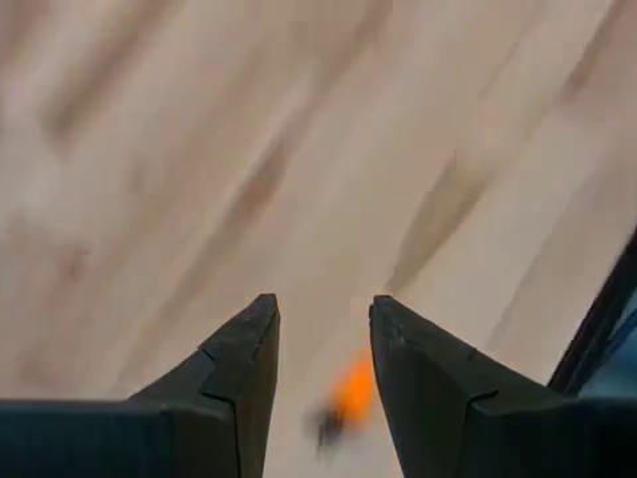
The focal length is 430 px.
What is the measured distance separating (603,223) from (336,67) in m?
0.20

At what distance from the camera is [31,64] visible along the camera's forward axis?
0.22 m

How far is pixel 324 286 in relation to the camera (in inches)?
9.87

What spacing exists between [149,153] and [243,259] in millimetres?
78

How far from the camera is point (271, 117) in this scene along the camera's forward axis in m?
0.25

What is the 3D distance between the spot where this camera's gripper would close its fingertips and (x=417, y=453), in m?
0.04

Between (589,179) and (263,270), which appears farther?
(589,179)

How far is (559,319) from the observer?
0.943 feet

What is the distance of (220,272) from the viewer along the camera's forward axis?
0.776 ft

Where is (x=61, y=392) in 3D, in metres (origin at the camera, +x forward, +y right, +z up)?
(0.215, -0.135, -0.081)

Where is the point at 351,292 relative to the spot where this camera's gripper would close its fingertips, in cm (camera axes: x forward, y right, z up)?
(14.5, 1.6, -1.2)

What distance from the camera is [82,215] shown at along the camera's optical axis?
22.0 centimetres

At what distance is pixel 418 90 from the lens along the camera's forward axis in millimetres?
268

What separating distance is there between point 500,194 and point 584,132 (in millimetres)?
76

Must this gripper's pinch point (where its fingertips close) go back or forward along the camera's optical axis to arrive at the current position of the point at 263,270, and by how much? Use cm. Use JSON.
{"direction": "forward", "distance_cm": 13.3}

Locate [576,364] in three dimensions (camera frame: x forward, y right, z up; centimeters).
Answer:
(28.9, 16.8, -8.2)

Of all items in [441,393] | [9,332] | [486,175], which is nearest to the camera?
[441,393]

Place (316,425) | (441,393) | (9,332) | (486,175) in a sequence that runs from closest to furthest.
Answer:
(441,393)
(9,332)
(316,425)
(486,175)

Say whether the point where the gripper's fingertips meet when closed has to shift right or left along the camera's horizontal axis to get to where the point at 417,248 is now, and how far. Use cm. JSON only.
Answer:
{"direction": "right", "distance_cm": 5.7}

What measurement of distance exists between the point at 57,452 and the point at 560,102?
1.091 feet

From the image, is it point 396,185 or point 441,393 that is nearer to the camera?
point 441,393

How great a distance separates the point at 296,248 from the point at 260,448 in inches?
6.73

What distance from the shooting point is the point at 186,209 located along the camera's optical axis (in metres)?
0.23

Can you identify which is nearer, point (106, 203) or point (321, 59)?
point (106, 203)

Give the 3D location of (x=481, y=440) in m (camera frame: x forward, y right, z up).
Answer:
(0.059, 0.022, -0.027)

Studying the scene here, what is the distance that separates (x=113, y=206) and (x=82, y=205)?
0.051ft

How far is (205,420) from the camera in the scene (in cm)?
4.3
